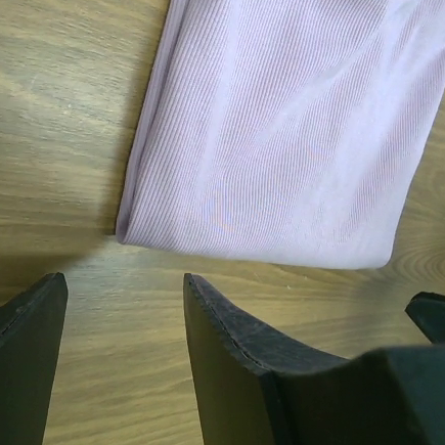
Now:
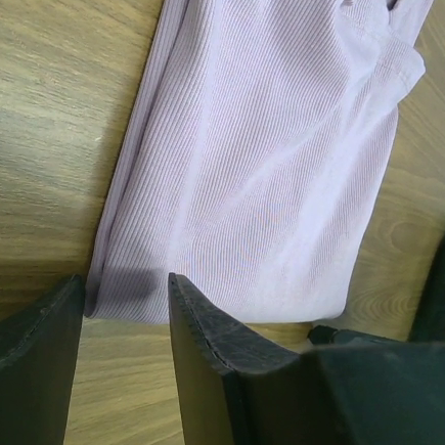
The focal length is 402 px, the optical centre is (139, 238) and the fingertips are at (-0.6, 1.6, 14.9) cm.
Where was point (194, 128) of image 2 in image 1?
[220, 56]
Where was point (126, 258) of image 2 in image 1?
[155, 184]
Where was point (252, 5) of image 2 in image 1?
out of view
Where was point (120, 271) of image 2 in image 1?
[150, 198]
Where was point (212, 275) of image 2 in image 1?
[243, 210]
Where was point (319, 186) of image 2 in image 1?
[360, 123]
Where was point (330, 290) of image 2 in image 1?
[374, 236]
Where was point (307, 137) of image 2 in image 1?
[344, 68]
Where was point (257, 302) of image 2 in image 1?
[291, 240]
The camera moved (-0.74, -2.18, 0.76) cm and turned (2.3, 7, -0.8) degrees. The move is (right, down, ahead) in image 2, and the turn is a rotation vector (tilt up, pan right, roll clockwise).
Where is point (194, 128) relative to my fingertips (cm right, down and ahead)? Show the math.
Match in image 1: (220, 56)
Lens distortion: small
Corrected for the turn = (220, 56) rotated by (-2.3, -7, 0.8) degrees = (171, 79)
Parallax in y = 79 - 128 = -49 px
Pixels from centre = 79 - 238 = -159 px
Depth = (focal length · move down - pixels from centre · move ahead) / parallax = (402 · (-2.18) - (-159) · 0.76) / (-49) = (-876.36 - (-120.84)) / (-49) = -755.52 / (-49) = 15.4 cm
Right of the camera = (x - centre x) · depth / focal length = (194 - 139) · 15.4 / 402 = 2.1 cm
Down from the camera = (y - centre y) · depth / focal length = (128 - 238) · 15.4 / 402 = -4.2 cm
From the fingertips = (right, down, depth) - fingertips = (2.1, -4.2, 15.4) - (-0.6, 1.6, 14.9) = (2.7, -5.8, 0.5) cm
Is that point where the fingertips would close? no
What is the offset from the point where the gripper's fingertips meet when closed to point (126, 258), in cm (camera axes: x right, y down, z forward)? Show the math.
Match in image 1: (155, 184)
Lens distortion: small
Corrected for the turn = (155, 184) rotated by (-2.3, -7, 0.8) degrees = (106, 200)
Parallax in y = 200 - 258 = -58 px
Pixels from centre = 200 - 238 = -38 px
Depth = (focal length · move down - pixels from centre · move ahead) / parallax = (402 · (-2.18) - (-38) · 0.76) / (-58) = (-876.36 - (-28.88)) / (-58) = -847.48 / (-58) = 14.6 cm
Right of the camera = (x - centre x) · depth / focal length = (126 - 139) · 14.6 / 402 = -0.5 cm
Down from the camera = (y - centre y) · depth / focal length = (258 - 238) · 14.6 / 402 = 0.7 cm
From the fingertips = (right, down, depth) - fingertips = (-0.5, 0.7, 14.6) - (-0.6, 1.6, 14.9) = (0.1, -0.9, -0.3) cm
Is that point where the fingertips would close? yes
